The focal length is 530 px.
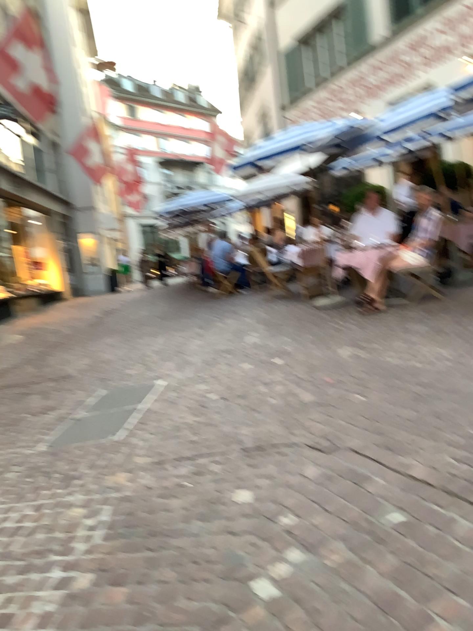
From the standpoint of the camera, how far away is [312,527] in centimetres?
225

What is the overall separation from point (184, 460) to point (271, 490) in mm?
706

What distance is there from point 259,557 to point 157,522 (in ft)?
2.00

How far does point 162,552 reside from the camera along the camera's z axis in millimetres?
2291

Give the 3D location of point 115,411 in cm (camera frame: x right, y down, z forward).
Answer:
(-97, 84, 427)

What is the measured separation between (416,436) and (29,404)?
3555 millimetres

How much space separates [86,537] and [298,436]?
1.30 metres

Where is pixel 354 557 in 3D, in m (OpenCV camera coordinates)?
(0.46, 0.95, 2.01)

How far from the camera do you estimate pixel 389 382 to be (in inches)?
148

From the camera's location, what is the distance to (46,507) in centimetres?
289

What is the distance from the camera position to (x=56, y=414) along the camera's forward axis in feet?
14.8

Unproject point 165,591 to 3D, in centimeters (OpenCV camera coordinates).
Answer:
(-27, 110, 204)

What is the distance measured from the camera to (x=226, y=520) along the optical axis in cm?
244

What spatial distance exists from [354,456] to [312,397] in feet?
3.32

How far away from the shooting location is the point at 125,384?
499 centimetres

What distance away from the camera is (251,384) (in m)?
4.31

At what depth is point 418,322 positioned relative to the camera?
4508mm

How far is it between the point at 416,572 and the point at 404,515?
34cm
